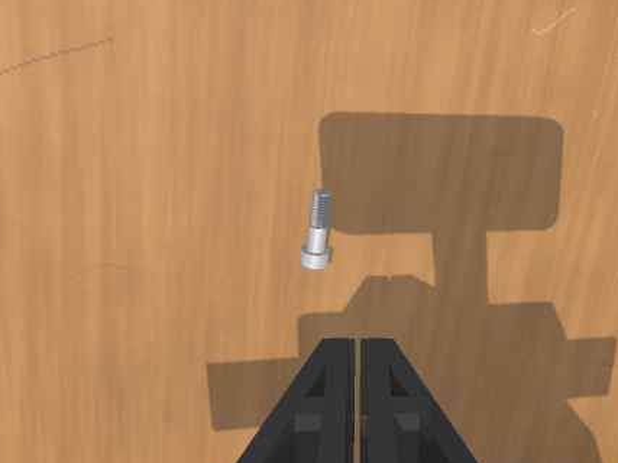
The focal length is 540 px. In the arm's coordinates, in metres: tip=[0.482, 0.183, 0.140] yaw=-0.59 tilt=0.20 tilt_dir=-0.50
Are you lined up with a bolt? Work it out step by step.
Bolt: at (317, 232)
Where the gripper would land: (320, 238)
Gap right in the picture ≈ -0.001 m
Gap up in the picture ≈ 0.001 m
Picture right, in the arm's axes = (cos(yaw), sin(yaw)) = (cos(-0.59), sin(-0.59)) = (0.831, -0.556)
Picture up, in the arm's axes = (-sin(yaw), cos(yaw)) = (0.556, 0.831)
Move = gap right × picture right + gap up × picture up = -0.001 × (0.831, -0.556) + 0.001 × (0.556, 0.831) = (0.000, 0.001) m
Target = tip + move = (0.482, 0.183) + (0.000, 0.001) = (0.482, 0.184) m
Distance to move = √(0.000² + 0.001²) = 0.001 m
Lined up (within 0.02 m)? 0.001 < 0.02, so yes
